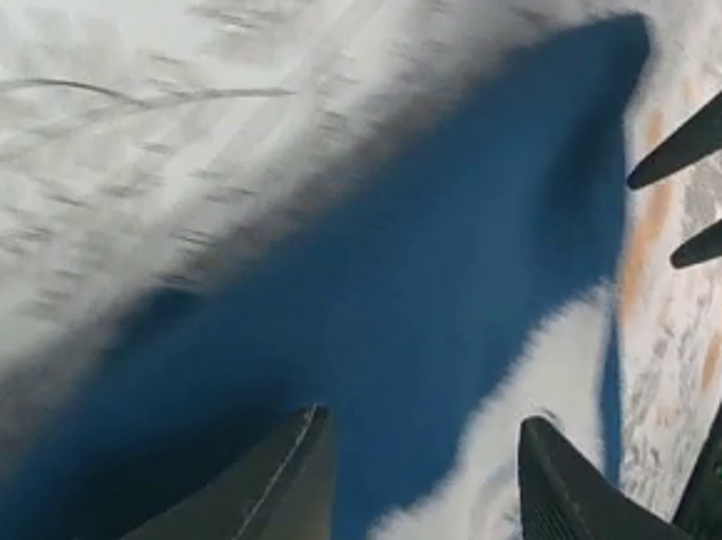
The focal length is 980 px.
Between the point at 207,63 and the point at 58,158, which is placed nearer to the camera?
the point at 58,158

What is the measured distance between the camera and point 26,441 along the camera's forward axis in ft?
0.470

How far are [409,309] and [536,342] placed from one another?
0.204 ft

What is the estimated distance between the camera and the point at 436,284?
0.205m

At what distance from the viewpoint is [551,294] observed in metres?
0.253

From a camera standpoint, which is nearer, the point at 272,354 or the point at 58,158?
the point at 58,158

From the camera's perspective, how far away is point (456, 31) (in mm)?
229

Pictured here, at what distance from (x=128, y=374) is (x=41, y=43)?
4.7 cm

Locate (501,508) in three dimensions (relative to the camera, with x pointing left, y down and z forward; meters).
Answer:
(-0.035, 0.059, 0.238)

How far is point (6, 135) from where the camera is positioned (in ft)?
0.434

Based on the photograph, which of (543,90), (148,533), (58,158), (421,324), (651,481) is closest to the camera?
(148,533)

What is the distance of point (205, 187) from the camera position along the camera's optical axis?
6.56 inches

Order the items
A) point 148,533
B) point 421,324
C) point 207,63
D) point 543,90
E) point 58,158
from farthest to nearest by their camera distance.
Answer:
point 543,90 → point 421,324 → point 207,63 → point 58,158 → point 148,533

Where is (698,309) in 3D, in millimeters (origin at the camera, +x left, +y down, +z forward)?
(-182, 21, 515)

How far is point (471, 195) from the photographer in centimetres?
21.2

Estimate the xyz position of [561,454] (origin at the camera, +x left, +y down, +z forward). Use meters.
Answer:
(-0.025, 0.023, 0.119)

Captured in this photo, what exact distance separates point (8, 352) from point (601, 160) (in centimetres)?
18.0

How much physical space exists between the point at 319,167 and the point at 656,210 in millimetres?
245

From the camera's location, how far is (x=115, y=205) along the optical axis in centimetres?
15.0

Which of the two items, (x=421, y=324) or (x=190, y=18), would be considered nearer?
(x=190, y=18)

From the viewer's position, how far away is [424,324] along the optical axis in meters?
0.203

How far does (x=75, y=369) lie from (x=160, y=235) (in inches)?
1.00

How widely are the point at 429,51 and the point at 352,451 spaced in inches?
3.64
